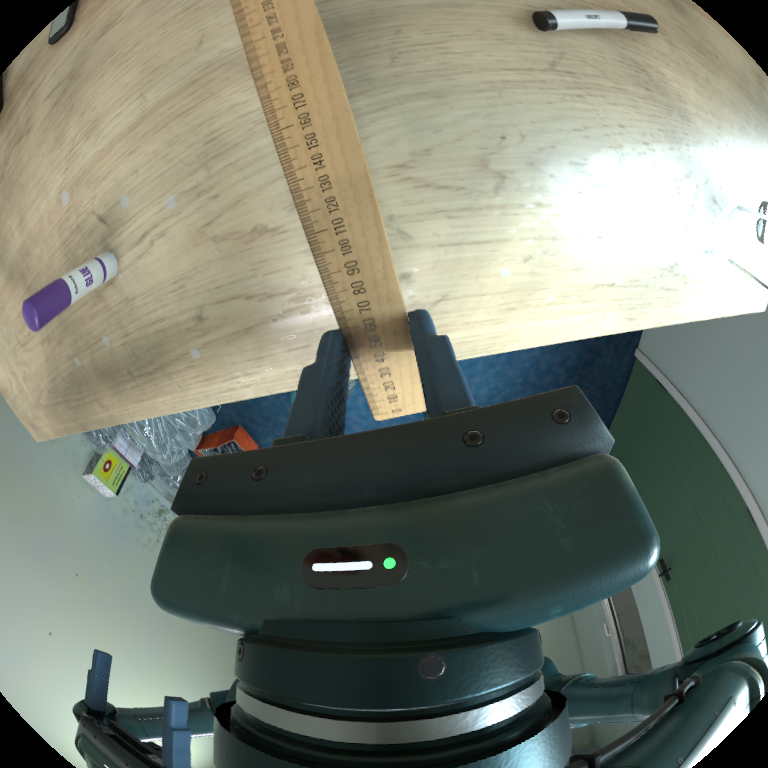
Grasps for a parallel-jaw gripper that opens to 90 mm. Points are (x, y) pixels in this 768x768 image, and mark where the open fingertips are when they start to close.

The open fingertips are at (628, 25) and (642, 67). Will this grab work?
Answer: No

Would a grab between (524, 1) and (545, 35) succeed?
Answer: No

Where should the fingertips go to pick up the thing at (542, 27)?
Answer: [[587, 2], [611, 41]]

